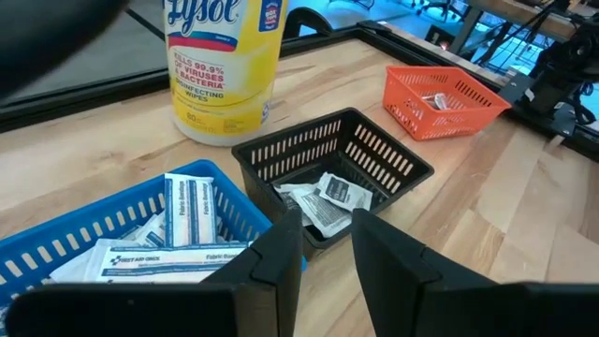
depth of the orange tray seen at column 448, row 97: 0.51 meters
depth separation pixel column 51, row 308 to the black tray seen at column 351, row 151: 0.32 meters
closest to lens, pixel column 186, row 300 or pixel column 100, row 187: Pixel column 186, row 300
distance from camera to pixel column 440, row 41: 2.30 meters
